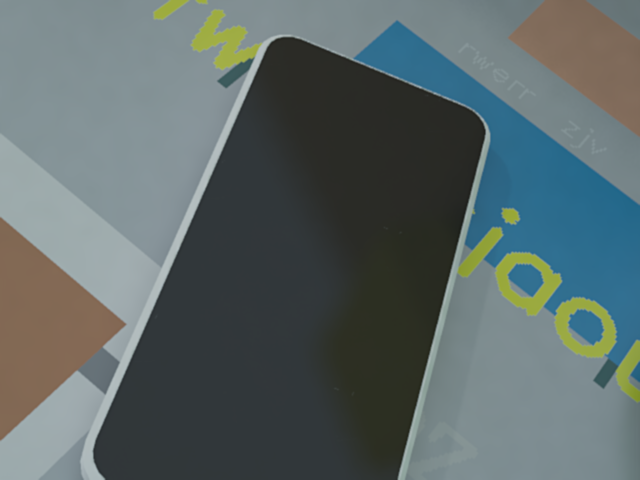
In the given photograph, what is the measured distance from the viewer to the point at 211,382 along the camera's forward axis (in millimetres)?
272

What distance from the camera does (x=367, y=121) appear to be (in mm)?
328

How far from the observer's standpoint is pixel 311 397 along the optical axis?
0.277m

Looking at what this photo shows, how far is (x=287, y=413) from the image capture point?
0.273m

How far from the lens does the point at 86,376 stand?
273 millimetres

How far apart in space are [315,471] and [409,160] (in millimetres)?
99

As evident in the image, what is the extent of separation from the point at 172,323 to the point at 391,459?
6.2 centimetres

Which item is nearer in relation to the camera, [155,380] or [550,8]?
[155,380]

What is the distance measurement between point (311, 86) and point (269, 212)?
0.154 feet

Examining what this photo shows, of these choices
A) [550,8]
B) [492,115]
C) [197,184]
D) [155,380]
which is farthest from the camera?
[550,8]

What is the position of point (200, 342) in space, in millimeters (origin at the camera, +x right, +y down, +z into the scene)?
(-29, 25, 277)

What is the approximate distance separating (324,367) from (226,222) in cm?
4.6

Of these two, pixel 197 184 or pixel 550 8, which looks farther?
pixel 550 8

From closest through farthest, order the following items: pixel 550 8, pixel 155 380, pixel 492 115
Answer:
pixel 155 380 < pixel 492 115 < pixel 550 8

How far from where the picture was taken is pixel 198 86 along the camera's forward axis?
1.079 feet

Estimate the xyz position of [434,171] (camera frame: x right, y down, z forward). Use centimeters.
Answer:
(3.2, -1.9, 32.5)

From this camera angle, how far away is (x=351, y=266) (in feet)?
0.985

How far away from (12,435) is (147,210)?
2.79 inches

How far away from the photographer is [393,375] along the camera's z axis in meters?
0.286

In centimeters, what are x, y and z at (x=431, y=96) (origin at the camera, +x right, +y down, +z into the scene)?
(3.3, -4.2, 34.0)

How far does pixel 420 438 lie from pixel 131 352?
7.5cm

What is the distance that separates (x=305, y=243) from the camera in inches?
11.81
